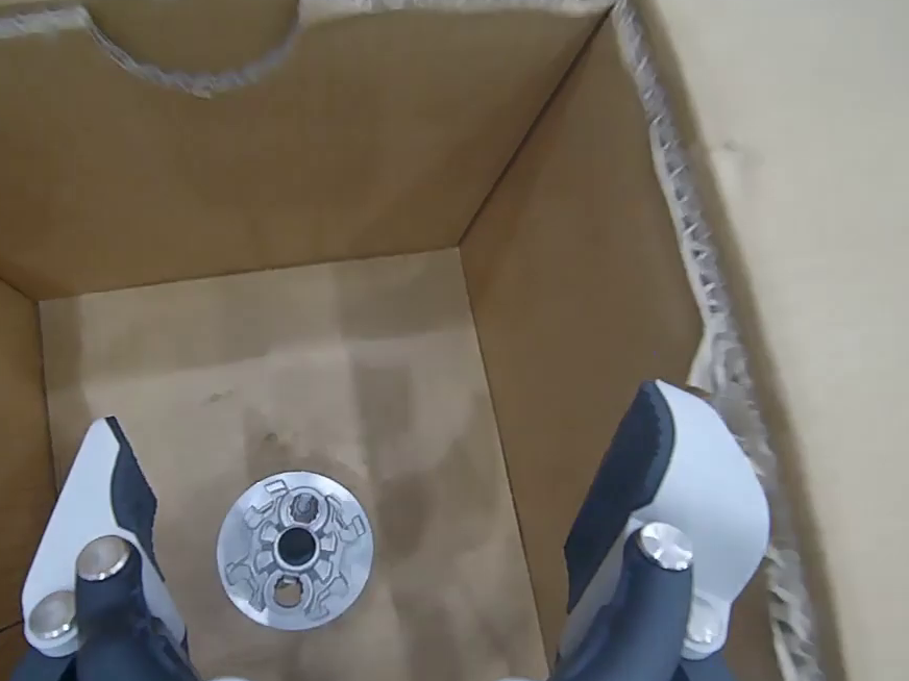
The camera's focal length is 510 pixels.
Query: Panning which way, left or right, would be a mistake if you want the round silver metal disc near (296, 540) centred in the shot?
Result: right
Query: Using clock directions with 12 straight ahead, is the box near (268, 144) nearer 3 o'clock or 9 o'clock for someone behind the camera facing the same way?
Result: 9 o'clock
